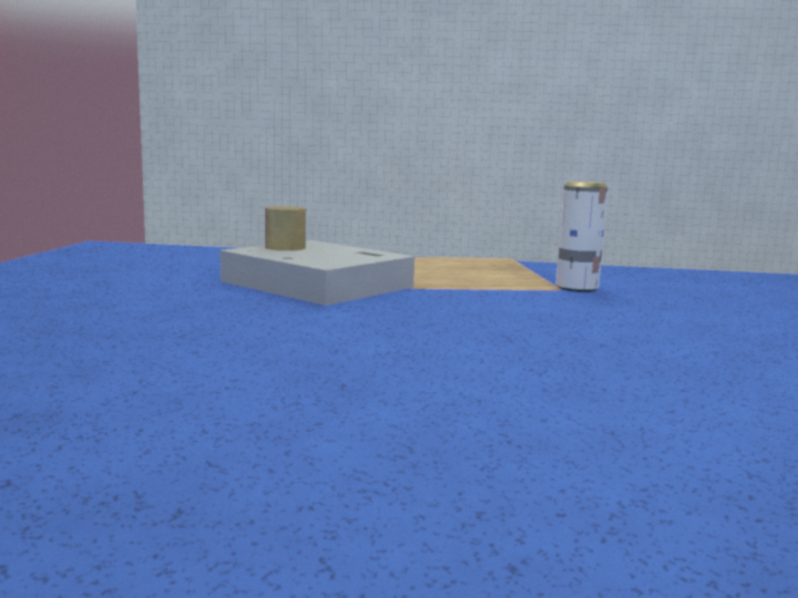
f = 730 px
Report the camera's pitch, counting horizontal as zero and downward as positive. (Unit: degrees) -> 12
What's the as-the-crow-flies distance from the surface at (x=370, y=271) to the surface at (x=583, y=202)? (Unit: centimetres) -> 27.2
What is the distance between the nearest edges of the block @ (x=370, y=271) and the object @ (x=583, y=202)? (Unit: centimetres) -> 18.3
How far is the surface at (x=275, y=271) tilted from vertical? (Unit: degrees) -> 0
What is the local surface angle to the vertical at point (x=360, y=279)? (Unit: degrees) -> 0
